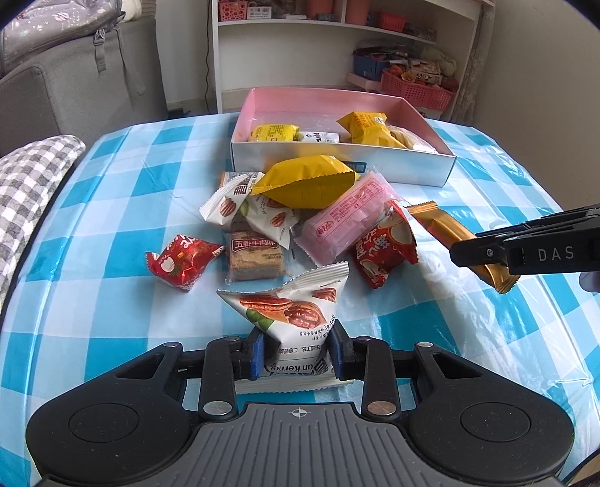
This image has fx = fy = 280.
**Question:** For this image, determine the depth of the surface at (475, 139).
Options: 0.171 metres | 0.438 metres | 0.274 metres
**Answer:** 0.438 metres

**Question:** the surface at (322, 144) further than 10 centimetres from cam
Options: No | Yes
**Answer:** Yes

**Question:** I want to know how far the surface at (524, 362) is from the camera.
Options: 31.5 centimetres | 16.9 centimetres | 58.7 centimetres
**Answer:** 16.9 centimetres

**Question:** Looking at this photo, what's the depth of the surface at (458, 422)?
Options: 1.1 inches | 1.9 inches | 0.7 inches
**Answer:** 1.9 inches

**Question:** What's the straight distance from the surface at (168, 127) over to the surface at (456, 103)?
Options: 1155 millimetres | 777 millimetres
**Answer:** 1155 millimetres

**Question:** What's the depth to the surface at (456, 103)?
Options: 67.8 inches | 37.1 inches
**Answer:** 37.1 inches

